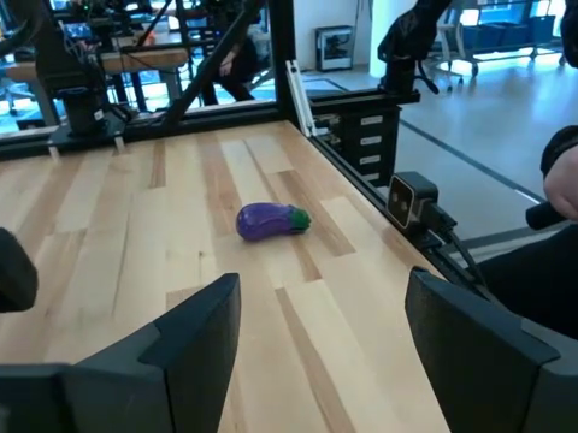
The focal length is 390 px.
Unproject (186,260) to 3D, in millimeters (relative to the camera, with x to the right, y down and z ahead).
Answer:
(-102, 44, 385)

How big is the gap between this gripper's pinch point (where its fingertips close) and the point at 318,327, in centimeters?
20.4

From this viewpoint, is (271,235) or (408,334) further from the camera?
(271,235)

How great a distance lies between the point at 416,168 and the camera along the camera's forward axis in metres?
2.658

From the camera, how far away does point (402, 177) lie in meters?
0.389

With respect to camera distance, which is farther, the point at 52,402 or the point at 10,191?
the point at 10,191

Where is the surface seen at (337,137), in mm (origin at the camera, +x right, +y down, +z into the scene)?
(100, -163, 811)

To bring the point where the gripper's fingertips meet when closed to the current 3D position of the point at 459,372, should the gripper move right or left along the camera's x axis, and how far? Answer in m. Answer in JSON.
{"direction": "right", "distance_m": 0.026}

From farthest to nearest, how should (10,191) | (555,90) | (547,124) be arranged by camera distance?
(555,90)
(547,124)
(10,191)

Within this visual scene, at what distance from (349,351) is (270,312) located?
7.3 centimetres

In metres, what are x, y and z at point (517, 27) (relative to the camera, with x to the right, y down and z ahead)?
(2.733, -2.273, 4.681)

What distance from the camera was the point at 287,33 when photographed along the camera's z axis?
0.688m

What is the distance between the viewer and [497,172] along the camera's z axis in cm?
255.3

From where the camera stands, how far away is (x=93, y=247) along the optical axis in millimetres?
412

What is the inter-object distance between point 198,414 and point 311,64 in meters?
5.137

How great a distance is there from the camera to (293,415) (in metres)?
0.239

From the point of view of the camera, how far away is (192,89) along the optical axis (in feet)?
2.278

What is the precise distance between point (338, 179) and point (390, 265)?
19.0cm

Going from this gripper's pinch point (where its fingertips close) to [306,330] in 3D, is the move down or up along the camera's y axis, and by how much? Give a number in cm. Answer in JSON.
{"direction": "down", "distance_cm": 6.8}

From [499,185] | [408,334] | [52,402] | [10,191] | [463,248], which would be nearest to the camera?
[52,402]

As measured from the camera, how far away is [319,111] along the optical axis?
0.780m

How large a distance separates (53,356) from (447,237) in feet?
1.105

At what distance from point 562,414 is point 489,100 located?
181.42 inches

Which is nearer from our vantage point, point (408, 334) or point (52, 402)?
point (52, 402)

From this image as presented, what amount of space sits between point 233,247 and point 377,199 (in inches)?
7.38

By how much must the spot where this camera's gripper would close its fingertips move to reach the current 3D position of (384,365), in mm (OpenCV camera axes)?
(57, 83, 160)

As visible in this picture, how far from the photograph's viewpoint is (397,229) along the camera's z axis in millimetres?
416
